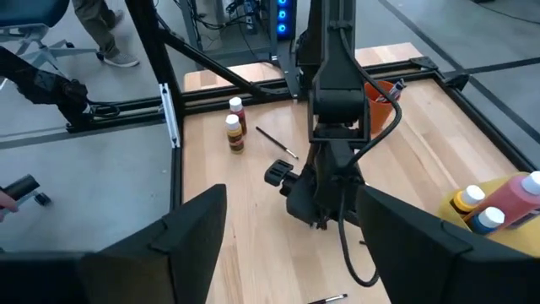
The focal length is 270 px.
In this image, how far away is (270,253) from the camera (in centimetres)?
49.4

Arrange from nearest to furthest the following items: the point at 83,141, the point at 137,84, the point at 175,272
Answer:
the point at 175,272
the point at 83,141
the point at 137,84

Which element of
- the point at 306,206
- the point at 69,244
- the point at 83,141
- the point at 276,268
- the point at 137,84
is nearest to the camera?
the point at 306,206

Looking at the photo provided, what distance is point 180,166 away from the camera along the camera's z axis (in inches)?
24.46

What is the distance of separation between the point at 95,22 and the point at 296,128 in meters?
2.115

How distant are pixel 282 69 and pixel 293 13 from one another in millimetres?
1764

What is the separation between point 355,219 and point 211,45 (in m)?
1.971

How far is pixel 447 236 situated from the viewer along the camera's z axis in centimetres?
6.5

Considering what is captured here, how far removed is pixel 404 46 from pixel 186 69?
172.8 centimetres

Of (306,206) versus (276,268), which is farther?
(276,268)

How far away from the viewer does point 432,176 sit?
58.3 centimetres

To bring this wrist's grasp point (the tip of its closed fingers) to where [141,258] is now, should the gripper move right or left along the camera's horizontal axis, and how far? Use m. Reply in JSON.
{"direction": "left", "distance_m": 0.036}

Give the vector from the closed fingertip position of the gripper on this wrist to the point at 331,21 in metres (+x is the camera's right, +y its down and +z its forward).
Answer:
(0.071, -0.186, 0.247)

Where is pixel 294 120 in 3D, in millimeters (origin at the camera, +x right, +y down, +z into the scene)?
(67, -76, 704)

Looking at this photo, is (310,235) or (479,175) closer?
(310,235)

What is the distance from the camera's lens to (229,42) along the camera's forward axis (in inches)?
82.43

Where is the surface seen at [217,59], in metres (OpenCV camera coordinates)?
(-0.374, -0.657, 1.987)

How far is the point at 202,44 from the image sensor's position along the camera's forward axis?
2090 mm

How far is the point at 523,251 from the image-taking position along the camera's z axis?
0.480m

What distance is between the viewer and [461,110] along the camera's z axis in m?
0.706

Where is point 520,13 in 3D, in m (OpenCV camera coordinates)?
(2.489, -1.351, 2.694)

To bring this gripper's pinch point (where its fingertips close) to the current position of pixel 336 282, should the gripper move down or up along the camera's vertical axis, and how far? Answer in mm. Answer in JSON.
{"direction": "down", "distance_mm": 205}

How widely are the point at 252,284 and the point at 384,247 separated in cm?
43.0

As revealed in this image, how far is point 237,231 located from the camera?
523mm

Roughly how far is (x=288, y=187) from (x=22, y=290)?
1.432 ft

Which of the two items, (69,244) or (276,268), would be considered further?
(69,244)

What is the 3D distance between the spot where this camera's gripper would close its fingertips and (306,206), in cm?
31.1
